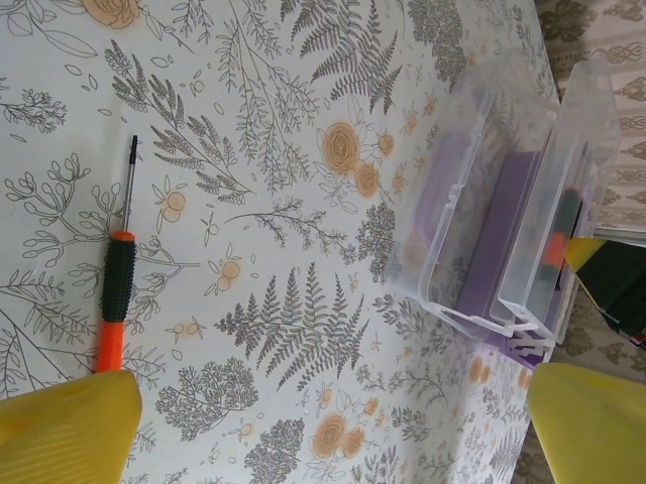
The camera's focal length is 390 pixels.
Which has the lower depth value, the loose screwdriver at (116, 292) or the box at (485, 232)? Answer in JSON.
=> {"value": "loose screwdriver"}
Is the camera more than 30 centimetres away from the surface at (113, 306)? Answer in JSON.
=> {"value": false}
